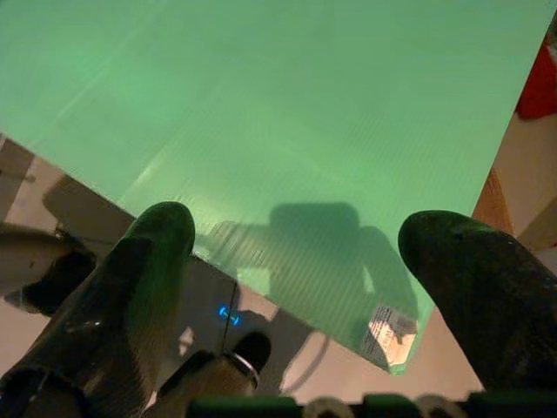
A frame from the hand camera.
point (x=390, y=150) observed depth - 0.22 m
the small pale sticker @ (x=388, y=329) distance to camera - 0.18 m
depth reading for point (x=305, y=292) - 0.19 m
